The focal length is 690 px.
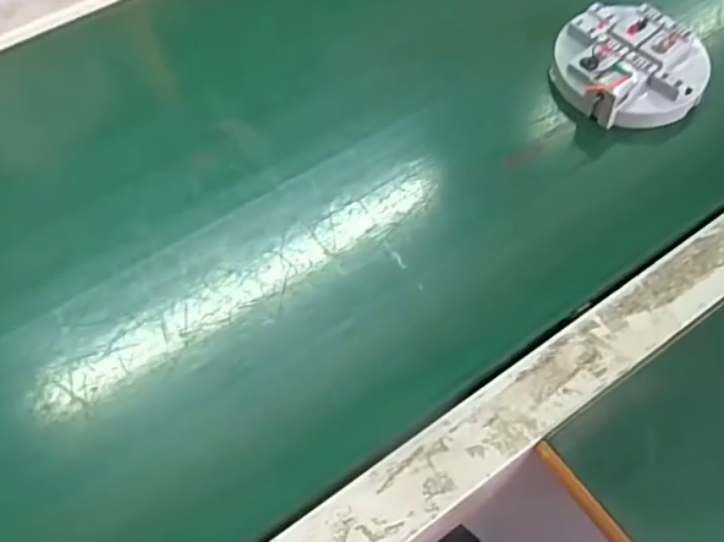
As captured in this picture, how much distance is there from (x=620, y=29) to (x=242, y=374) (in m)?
0.34

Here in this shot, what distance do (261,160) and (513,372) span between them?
215mm

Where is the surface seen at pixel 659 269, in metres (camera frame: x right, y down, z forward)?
(0.173, -0.001, 0.392)

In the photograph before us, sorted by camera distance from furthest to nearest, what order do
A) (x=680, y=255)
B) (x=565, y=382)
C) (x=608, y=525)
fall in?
1. (x=680, y=255)
2. (x=565, y=382)
3. (x=608, y=525)

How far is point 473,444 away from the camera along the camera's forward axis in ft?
1.12

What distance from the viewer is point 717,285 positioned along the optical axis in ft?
1.26

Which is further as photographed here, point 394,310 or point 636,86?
point 636,86

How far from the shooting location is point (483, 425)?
348mm

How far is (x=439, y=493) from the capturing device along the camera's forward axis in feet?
1.09

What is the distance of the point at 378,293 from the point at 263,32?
0.52 m

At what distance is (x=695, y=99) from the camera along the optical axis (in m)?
0.45

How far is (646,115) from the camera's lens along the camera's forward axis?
45.2cm

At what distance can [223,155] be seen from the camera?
46.5 cm

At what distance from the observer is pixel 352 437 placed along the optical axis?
38.4 centimetres

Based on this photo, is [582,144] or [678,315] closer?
[678,315]

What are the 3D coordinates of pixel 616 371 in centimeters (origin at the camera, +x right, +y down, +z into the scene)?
(13.6, 5.4, 36.0)

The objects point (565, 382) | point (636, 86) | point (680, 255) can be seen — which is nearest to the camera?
point (565, 382)

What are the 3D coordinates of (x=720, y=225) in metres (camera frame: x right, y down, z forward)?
(0.215, -0.027, 0.404)

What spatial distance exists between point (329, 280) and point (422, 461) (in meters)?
0.12

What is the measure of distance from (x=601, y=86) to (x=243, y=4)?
487mm

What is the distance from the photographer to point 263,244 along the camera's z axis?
423 millimetres

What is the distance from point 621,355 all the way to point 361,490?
0.16m
